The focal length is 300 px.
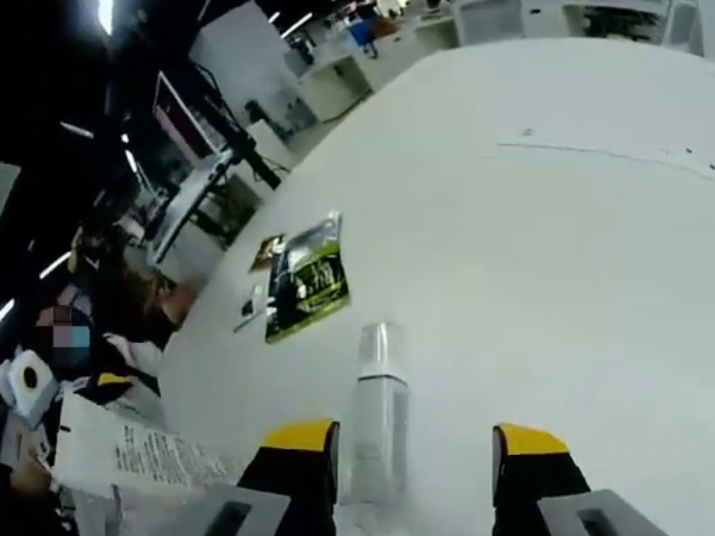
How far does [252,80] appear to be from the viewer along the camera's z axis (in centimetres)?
329.8

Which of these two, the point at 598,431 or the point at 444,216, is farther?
the point at 444,216

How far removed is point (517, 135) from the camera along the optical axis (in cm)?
29.1

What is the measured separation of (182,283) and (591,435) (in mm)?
2010

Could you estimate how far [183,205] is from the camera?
1.812 feet

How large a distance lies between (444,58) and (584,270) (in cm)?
81.4

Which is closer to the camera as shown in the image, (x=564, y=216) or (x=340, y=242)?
(x=564, y=216)

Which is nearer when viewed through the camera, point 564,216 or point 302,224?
point 564,216

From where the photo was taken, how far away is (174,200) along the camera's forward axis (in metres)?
0.724

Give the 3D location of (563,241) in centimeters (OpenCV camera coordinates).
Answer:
(15.5, -2.3, 18.5)

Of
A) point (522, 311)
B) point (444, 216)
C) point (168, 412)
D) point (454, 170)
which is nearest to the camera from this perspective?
point (522, 311)

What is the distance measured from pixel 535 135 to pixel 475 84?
0.254 metres

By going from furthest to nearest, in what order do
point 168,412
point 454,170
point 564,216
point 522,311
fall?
point 168,412, point 454,170, point 564,216, point 522,311

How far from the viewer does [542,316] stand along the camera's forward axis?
16.5 centimetres

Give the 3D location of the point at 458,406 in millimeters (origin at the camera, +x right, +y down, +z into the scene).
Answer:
(62, 88, 164)

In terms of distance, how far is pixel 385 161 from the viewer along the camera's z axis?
408 mm

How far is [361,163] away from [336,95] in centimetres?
345.7

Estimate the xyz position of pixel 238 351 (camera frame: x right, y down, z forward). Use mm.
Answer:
(-151, 101, 338)

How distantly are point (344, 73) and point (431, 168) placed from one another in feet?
11.739

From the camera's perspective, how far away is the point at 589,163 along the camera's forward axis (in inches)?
8.22

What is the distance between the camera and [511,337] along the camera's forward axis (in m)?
0.170

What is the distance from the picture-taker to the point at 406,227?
294 mm

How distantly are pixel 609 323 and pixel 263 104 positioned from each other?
14.431 feet
